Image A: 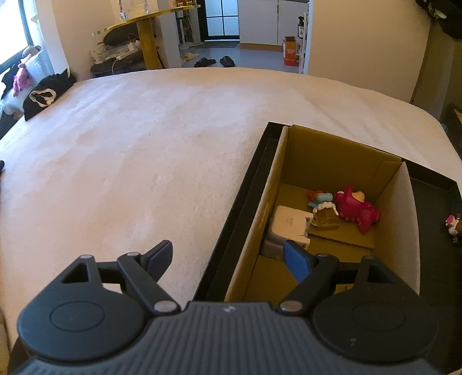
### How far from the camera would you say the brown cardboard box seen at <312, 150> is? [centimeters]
23.3 cm

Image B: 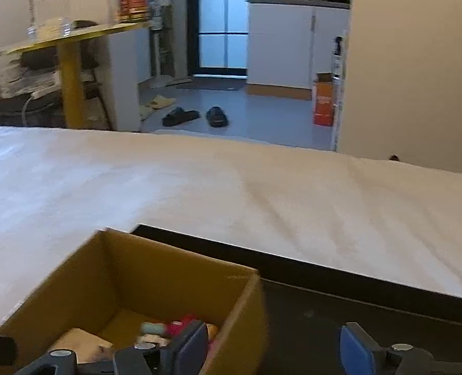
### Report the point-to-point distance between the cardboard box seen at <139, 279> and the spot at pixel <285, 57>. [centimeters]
261.1 cm

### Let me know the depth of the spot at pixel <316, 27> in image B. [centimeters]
249.5 cm

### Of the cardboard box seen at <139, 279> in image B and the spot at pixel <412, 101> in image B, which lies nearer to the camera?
the cardboard box seen at <139, 279> in image B

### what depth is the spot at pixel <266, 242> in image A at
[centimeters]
20.6 cm

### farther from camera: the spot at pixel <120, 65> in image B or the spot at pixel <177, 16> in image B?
the spot at pixel <177, 16> in image B

